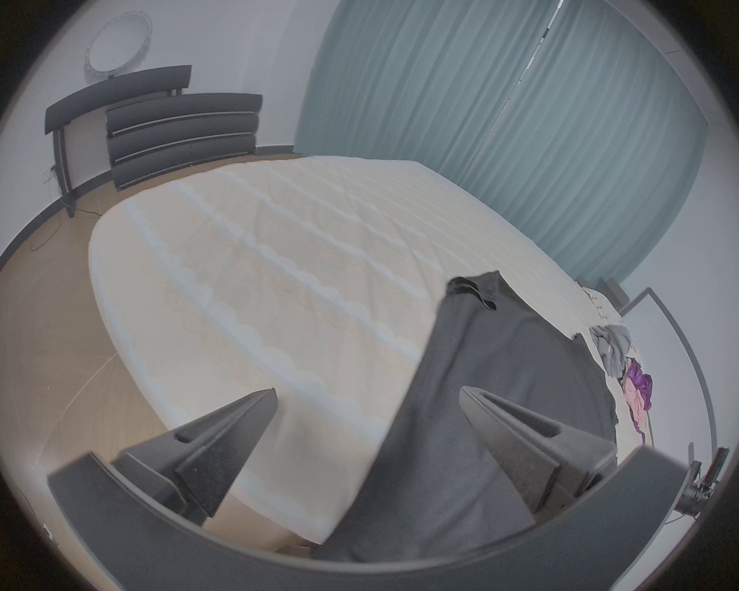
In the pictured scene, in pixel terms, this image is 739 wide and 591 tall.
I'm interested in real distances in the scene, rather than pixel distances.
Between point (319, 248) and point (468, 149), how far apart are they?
5.147 feet

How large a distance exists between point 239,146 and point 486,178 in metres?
1.99

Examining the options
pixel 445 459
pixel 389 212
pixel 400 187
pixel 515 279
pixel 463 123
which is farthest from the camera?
pixel 463 123

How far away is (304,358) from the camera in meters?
0.14

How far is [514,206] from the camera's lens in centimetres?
121.2

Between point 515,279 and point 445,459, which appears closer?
point 445,459

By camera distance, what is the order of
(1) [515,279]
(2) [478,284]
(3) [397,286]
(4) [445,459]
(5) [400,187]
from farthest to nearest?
(5) [400,187] > (1) [515,279] > (2) [478,284] > (3) [397,286] > (4) [445,459]

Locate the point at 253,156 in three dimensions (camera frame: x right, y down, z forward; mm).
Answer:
(-1057, -1269, 1432)

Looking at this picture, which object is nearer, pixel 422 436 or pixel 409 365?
pixel 422 436

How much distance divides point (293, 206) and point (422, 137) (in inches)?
60.83

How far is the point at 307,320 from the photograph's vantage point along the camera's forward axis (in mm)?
158

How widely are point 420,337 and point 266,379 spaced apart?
0.14 metres

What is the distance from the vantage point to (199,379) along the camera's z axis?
10.2 cm

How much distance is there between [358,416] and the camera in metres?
0.13

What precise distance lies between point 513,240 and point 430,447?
858 mm

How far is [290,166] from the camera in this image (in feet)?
1.14

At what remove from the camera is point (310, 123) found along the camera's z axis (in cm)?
152.9

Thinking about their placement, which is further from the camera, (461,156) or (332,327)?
(461,156)

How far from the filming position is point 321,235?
23.8cm

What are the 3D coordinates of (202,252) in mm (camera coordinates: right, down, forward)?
(-161, -41, 156)

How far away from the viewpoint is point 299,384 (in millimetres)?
125

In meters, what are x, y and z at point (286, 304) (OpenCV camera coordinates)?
(-0.070, 0.007, 0.160)

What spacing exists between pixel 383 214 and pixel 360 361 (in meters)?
0.28
